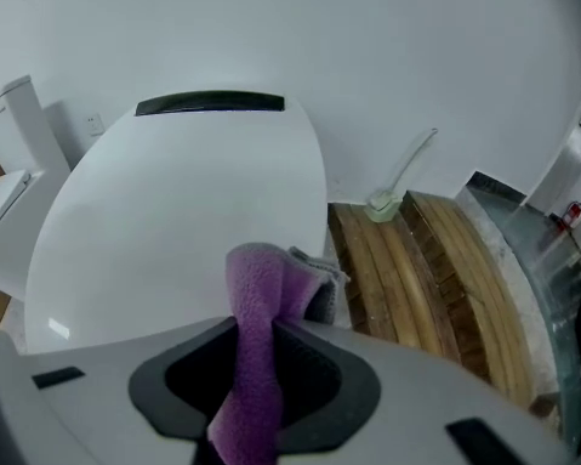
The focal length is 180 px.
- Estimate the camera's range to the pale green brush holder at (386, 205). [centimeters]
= 71.9
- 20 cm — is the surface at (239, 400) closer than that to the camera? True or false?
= True.
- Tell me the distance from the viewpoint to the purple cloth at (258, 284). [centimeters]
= 10.1
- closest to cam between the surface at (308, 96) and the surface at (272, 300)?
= surface at (272, 300)
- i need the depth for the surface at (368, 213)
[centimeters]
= 77.3
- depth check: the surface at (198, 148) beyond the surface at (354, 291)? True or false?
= False.
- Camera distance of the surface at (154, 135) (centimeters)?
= 21.7
